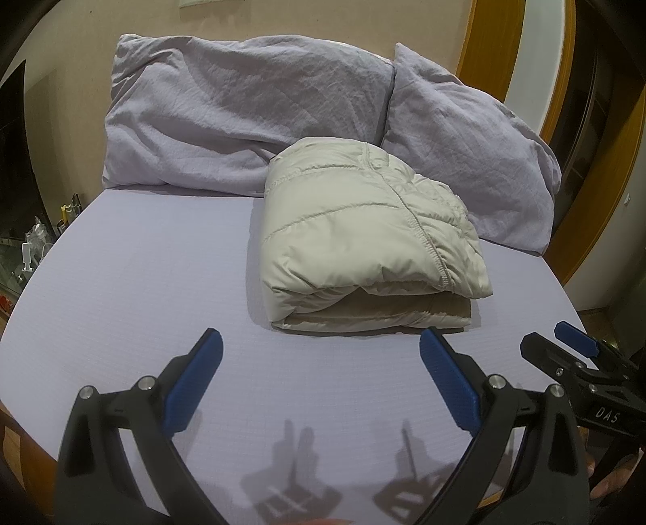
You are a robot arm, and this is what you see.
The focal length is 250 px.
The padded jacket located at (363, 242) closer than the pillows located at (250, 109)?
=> Yes.
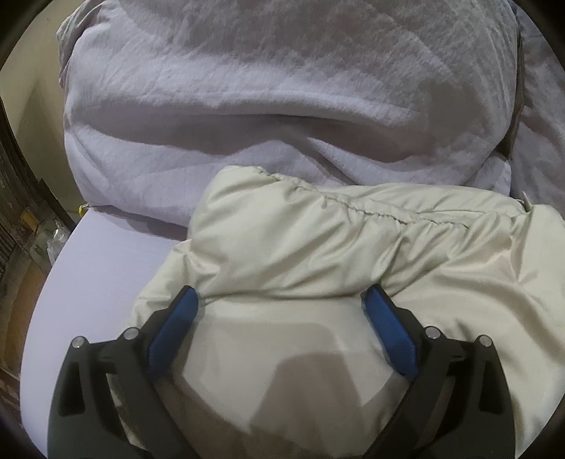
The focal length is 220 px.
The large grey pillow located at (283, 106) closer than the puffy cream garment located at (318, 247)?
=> No.
